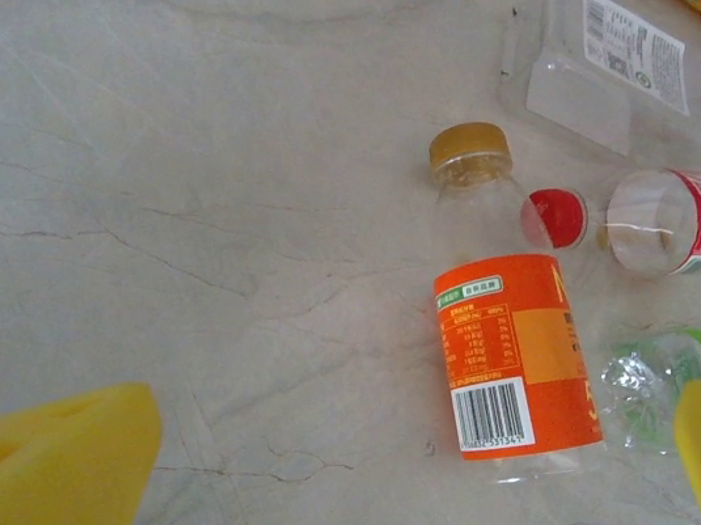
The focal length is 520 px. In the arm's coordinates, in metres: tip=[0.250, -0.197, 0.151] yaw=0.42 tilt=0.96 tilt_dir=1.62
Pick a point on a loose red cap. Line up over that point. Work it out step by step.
Loose red cap: pixel (557, 216)
Going straight down, the gripper lands at: (258, 426)
Error right in the picture: about 0.122 m
Error up in the picture: about 0.094 m
Picture right, in the arm's axes = (cos(yaw), sin(yaw)) = (cos(0.42), sin(0.42)) = (0.913, 0.408)
Picture up, in the arm's axes = (-sin(yaw), cos(yaw)) = (-0.408, 0.913)
Move = error right * picture right + error up * picture up = 0.122 * (0.913, 0.408) + 0.094 * (-0.408, 0.913) = (0.073, 0.136) m
Target = tip + move = (0.250, -0.197) + (0.073, 0.136) = (0.323, -0.061) m
Distance to move = sqrt(0.073^2 + 0.136^2) = 0.154 m
Lined up already (within 0.02 m)? 0.154 >= 0.02, so no
